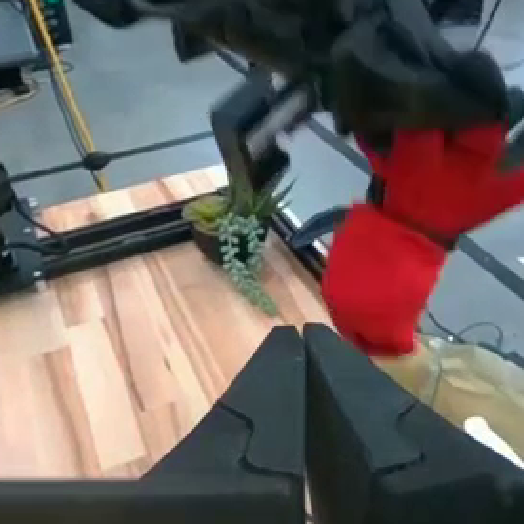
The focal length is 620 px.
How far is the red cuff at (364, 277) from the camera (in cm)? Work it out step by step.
True span ≈ 5.7 cm
Edge pixels: (328, 265), (427, 300)
Span in pixels = √((427 − 328)² + (300 − 265)²) = 105 px
Distance from the camera = focal length × true span / span in pixels = 620 × 5.7 / 105 = 33.7 cm
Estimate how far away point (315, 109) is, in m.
0.319
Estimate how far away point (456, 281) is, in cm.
207.0
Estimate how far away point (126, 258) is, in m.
0.811
